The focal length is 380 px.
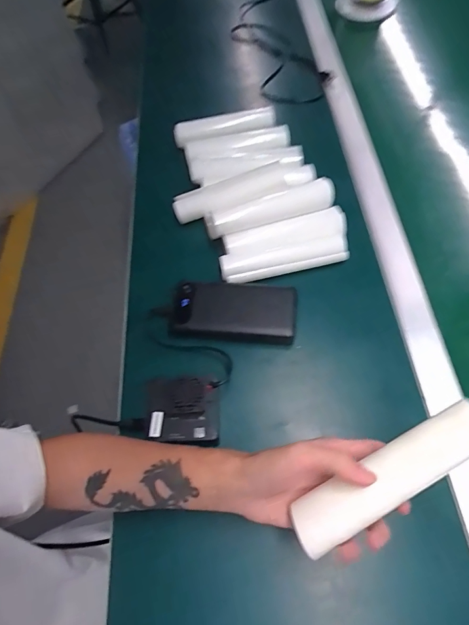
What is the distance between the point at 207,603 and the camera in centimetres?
34.3

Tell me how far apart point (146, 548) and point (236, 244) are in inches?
14.24

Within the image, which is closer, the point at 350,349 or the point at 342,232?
the point at 350,349

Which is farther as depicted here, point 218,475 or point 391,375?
point 391,375

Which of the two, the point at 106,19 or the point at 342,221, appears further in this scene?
the point at 106,19

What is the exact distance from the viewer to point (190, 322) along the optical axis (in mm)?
463

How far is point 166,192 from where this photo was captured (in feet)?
1.839

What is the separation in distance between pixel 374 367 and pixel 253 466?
21.0cm

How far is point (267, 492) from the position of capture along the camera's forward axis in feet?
1.026

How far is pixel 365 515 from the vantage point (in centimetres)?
28.4

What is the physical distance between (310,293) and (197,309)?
5.73 inches

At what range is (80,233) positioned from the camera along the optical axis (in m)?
1.153

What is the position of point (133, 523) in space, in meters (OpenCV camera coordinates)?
(-0.099, 0.207, 0.373)

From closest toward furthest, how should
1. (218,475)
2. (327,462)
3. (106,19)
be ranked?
1. (327,462)
2. (218,475)
3. (106,19)

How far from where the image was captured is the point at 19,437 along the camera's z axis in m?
0.339

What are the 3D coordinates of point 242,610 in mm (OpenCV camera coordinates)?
(7, 267, 339)

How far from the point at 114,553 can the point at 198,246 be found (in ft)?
1.275

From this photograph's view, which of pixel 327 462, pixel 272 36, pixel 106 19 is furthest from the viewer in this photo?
pixel 106 19

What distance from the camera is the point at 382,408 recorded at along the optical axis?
433 millimetres

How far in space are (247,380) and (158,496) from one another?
0.162 metres

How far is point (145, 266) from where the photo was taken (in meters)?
0.582

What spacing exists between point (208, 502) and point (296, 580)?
0.112 m

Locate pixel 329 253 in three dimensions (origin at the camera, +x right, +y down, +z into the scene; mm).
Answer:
(124, -77, 496)
